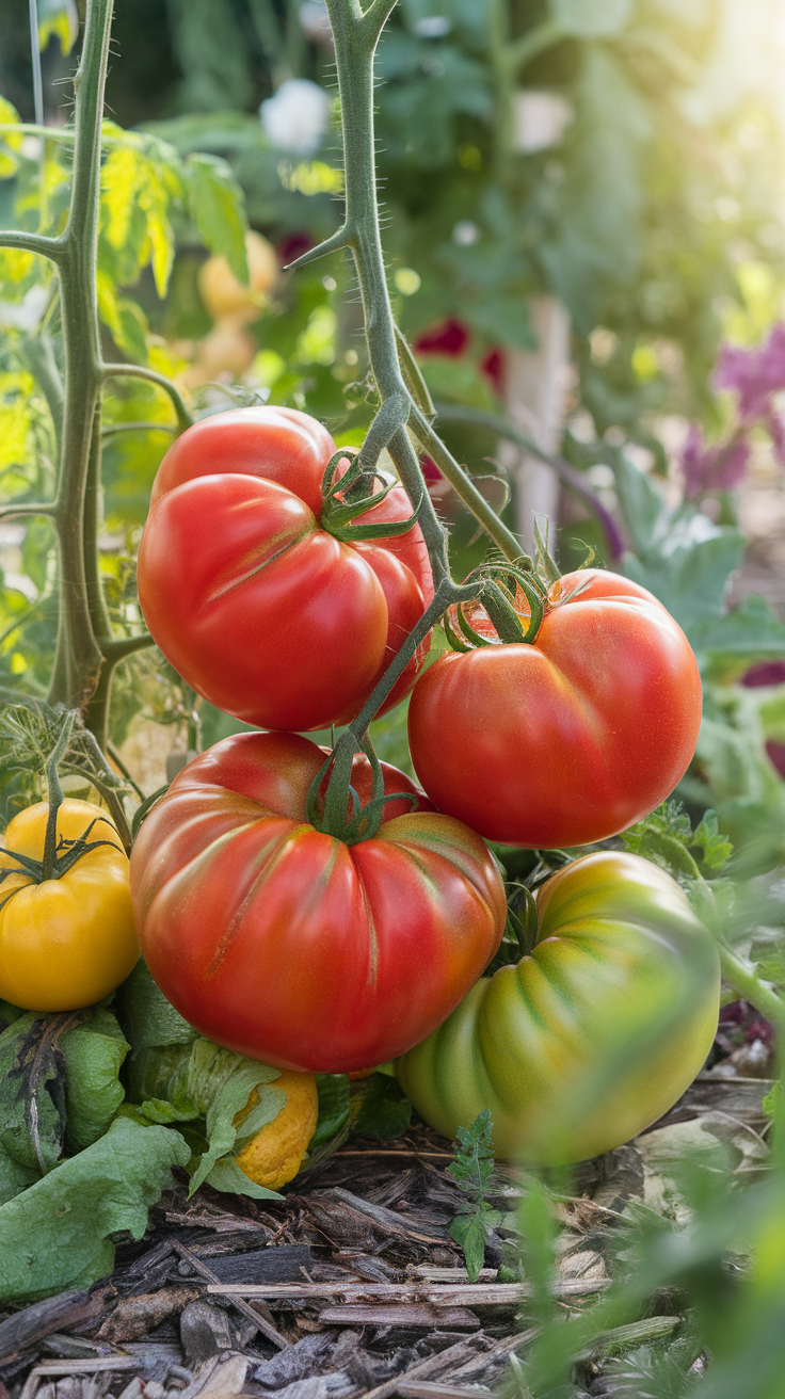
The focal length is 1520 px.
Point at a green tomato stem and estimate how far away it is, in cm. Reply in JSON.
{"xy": [54, 794], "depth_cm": 43.8}
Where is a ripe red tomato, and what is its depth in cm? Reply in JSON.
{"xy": [306, 910], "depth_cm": 39.1}
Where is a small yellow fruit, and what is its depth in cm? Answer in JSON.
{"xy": [282, 1132], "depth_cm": 42.8}
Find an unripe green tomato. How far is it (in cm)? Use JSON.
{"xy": [578, 1018], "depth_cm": 42.2}
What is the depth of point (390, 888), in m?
0.401
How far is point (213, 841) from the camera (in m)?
0.404
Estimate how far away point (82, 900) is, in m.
0.435
